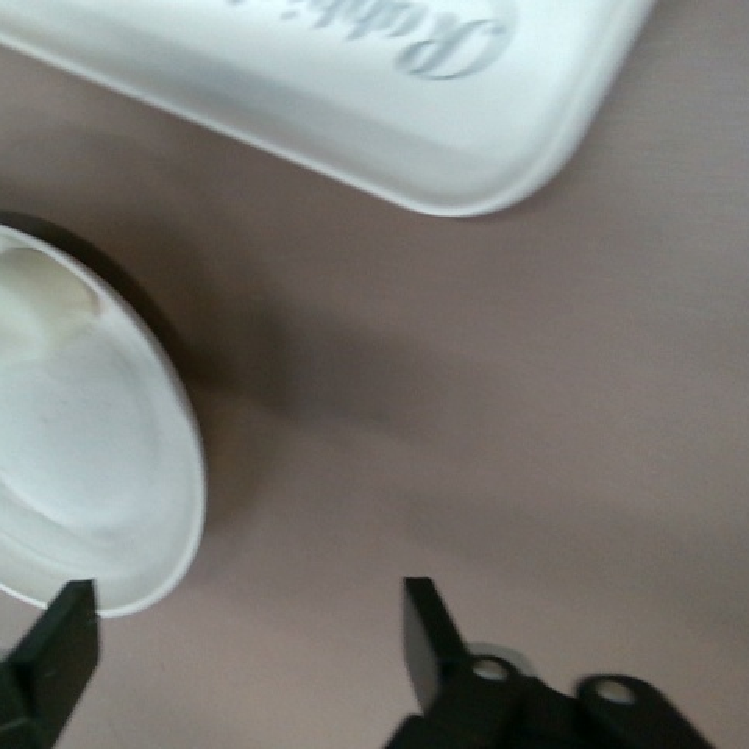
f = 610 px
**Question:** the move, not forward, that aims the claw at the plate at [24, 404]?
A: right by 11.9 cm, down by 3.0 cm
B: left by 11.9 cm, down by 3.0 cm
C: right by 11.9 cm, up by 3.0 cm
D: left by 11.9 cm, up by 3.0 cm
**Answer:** D

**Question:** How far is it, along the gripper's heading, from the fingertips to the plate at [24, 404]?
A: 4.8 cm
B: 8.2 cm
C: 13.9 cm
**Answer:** C

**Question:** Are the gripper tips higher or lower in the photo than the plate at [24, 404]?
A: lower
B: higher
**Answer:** A

